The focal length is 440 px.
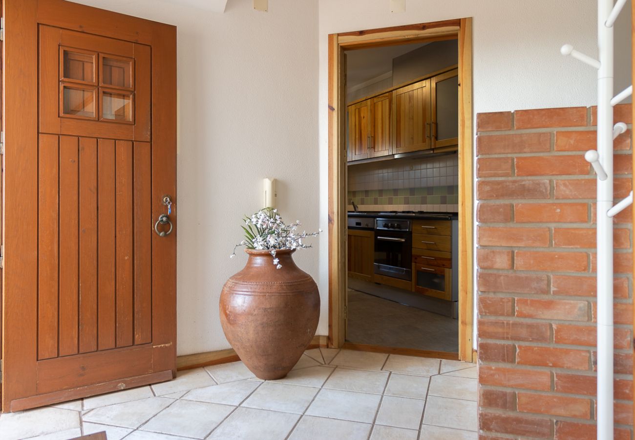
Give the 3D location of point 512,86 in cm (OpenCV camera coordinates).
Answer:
(118, -80, 264)

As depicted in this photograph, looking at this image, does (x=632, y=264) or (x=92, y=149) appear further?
(x=92, y=149)

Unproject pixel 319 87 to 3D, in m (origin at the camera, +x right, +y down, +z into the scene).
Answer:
(0.01, -0.92, 3.04)

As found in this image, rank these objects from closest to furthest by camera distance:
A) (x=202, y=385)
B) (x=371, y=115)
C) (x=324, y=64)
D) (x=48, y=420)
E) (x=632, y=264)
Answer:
(x=632, y=264) < (x=48, y=420) < (x=202, y=385) < (x=324, y=64) < (x=371, y=115)

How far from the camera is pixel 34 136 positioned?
2.08 metres

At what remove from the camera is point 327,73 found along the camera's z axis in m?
3.02

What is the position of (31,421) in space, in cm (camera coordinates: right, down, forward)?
(-127, 90, 195)

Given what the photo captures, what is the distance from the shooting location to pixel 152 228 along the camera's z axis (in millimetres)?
2393

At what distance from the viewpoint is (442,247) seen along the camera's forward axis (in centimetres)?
395

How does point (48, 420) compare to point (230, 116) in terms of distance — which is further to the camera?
point (230, 116)

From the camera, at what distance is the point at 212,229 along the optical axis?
8.76ft

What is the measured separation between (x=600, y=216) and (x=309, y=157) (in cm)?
204

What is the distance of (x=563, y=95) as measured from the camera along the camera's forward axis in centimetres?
255

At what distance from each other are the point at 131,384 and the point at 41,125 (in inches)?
54.2

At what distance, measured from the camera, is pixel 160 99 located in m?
2.40

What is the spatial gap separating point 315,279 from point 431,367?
0.95 meters

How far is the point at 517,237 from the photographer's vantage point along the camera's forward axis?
52.6 inches

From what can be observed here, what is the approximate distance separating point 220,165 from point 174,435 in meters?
1.51

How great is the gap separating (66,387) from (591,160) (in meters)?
2.39

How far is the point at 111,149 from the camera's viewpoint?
7.42 ft

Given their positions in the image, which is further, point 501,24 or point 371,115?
point 371,115

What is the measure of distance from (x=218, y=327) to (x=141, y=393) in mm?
587

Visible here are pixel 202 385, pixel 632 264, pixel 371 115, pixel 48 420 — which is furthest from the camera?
pixel 371 115
